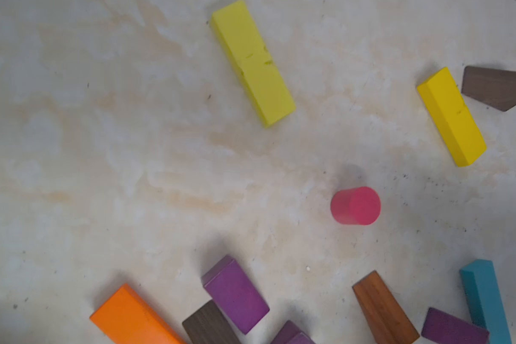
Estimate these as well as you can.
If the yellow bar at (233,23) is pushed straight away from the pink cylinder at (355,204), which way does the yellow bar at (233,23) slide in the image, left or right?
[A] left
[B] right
A
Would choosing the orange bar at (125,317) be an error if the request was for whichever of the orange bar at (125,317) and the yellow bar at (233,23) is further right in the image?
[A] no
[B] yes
B
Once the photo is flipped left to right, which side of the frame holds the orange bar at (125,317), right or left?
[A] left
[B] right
B
